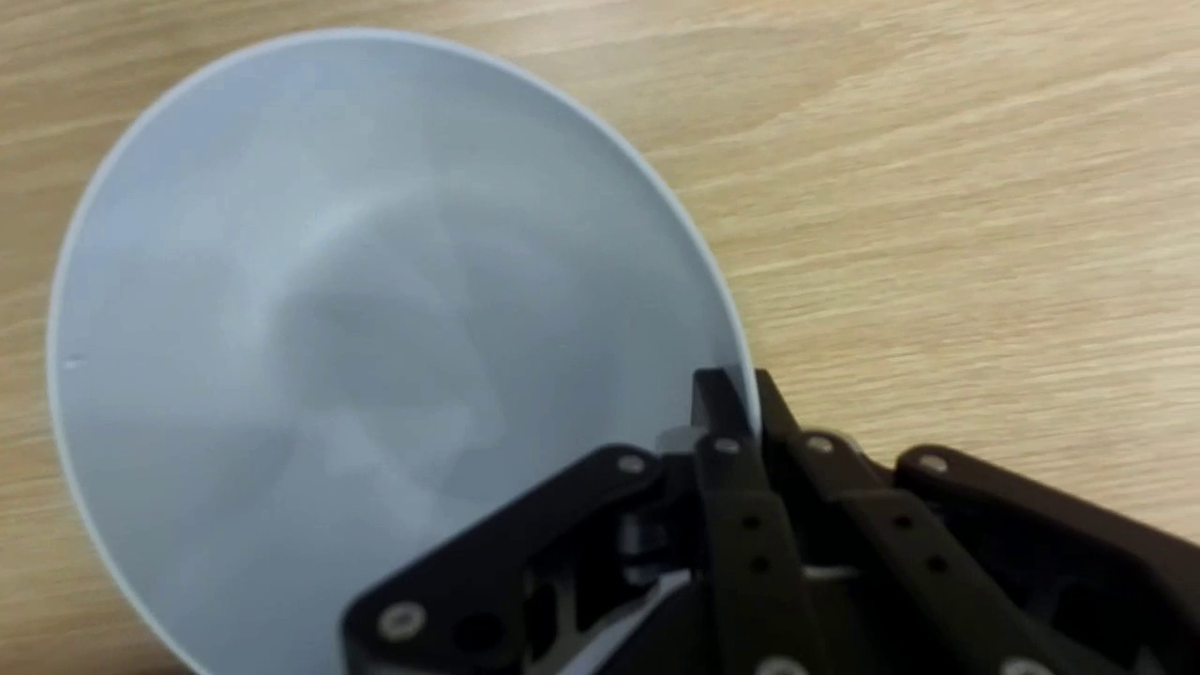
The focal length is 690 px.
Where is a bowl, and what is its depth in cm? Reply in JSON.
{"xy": [389, 298], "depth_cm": 19.8}
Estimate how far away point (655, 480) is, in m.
0.12
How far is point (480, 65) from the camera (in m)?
0.14
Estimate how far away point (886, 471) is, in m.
0.13
